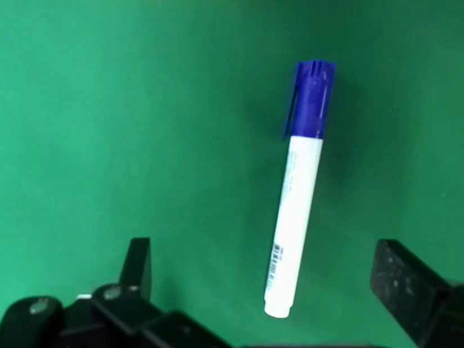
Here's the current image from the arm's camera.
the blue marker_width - 1.5 centimeters.
